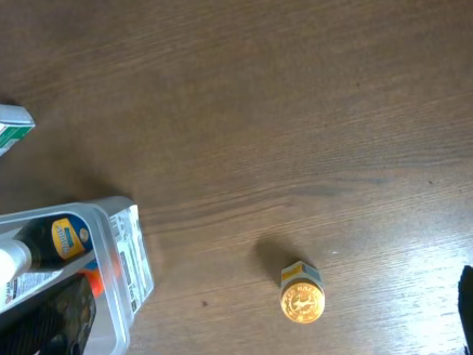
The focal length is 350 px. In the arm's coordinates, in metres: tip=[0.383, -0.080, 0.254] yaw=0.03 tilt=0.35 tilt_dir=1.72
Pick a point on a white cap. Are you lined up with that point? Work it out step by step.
White cap: at (3, 262)
Going straight down, the gripper lands at: (274, 179)
Gap right in the image ≈ -0.198 m
Gap up in the image ≈ -0.050 m
Image right, in the arm's axes = (cos(yaw), sin(yaw)) = (cos(0.03), sin(0.03)) = (1.000, 0.030)
Image up, in the arm's axes = (-sin(yaw), cos(yaw)) = (-0.030, 1.000)
Move = gap right × image right + gap up × image up = -0.198 × (1.000, 0.030) + (-0.050) × (-0.030, 1.000) = (-0.197, -0.056) m
Target = tip + move = (0.383, -0.080) + (-0.197, -0.056) = (0.186, -0.136) m
Length of the move = √((-0.197)² + (-0.056)²) = 0.205 m
Lined up (within 0.02 m)? 0.205 ≥ 0.02, so no
